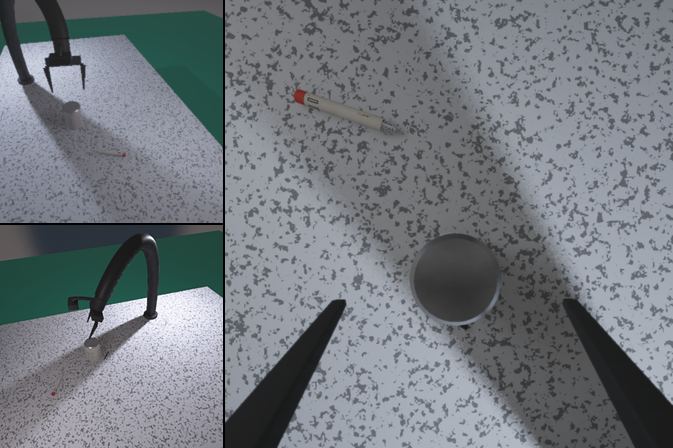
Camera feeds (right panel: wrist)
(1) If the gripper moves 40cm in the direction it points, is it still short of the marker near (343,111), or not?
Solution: No
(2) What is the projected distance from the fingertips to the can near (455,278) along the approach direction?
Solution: 0.07m
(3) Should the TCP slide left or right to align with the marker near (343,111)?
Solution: Left
